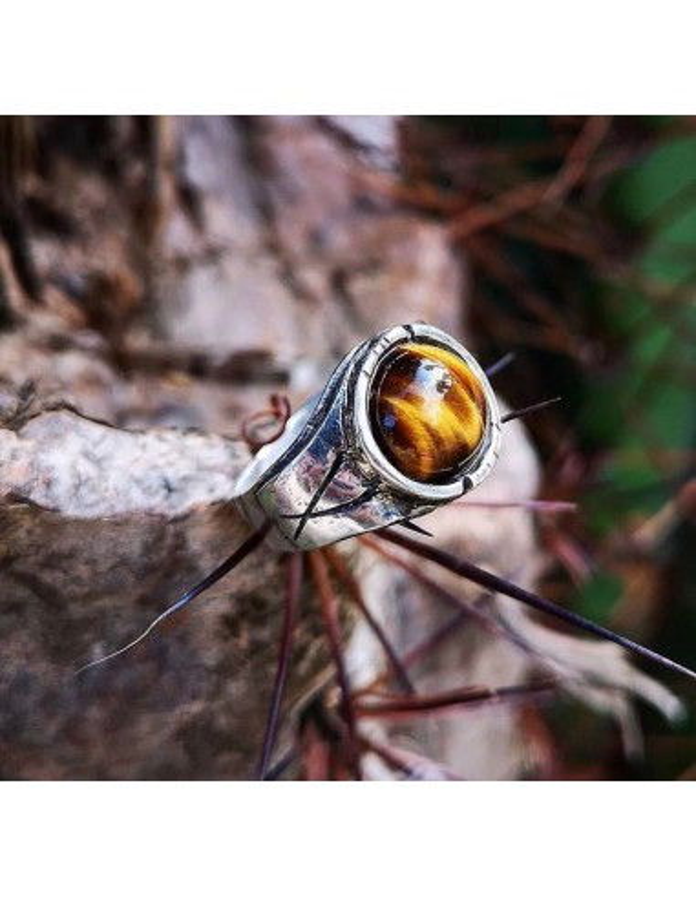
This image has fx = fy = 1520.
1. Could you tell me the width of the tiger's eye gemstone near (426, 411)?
1.1 centimetres
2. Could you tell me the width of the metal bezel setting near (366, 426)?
1.5 centimetres
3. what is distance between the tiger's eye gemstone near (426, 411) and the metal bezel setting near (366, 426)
0.5 centimetres
